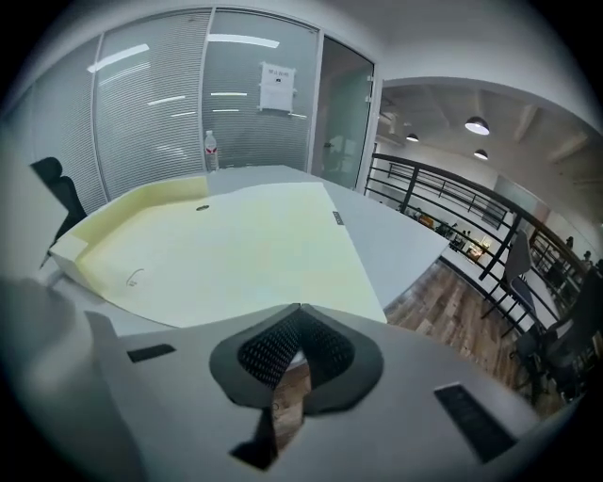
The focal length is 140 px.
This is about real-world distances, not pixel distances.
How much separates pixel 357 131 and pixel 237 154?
5.294ft

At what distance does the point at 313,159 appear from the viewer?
159.8cm

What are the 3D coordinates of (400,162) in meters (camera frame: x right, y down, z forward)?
(1.370, -1.039, 1.614)

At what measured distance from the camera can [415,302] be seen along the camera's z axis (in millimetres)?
861

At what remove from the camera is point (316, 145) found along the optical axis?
1510 millimetres

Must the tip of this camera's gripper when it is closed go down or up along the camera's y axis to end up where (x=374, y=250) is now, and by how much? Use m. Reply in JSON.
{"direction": "up", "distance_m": 0.033}

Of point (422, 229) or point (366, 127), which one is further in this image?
point (366, 127)

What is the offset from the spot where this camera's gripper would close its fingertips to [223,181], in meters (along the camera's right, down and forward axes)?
(-0.294, -0.267, 0.377)

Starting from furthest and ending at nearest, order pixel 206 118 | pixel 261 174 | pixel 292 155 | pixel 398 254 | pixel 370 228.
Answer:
pixel 292 155, pixel 206 118, pixel 261 174, pixel 370 228, pixel 398 254

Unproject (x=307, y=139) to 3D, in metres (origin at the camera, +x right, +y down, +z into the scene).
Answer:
(0.056, -1.046, 1.356)

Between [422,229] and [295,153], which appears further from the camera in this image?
[295,153]

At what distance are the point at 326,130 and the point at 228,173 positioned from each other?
145.0 centimetres

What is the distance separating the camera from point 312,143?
1392 millimetres

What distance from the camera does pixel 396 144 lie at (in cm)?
354.0

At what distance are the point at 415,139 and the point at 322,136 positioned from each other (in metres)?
3.728

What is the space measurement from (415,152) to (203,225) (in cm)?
519.0

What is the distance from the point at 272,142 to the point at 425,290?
1.951m

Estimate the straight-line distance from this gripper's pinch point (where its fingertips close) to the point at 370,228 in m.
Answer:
0.206

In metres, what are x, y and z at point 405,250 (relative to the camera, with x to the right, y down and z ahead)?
(0.161, 0.022, 0.193)

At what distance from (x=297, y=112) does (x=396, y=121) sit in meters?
3.997

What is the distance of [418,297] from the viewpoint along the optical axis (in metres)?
0.898

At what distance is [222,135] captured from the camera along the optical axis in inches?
38.88

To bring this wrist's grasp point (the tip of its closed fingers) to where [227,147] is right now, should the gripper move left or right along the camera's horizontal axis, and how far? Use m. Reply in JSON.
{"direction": "left", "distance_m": 0.664}

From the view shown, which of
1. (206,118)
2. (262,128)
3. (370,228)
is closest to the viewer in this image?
(370,228)

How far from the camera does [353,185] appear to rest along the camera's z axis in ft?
6.976

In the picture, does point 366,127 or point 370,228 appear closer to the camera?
point 370,228

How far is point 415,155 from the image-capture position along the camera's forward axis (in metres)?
3.178
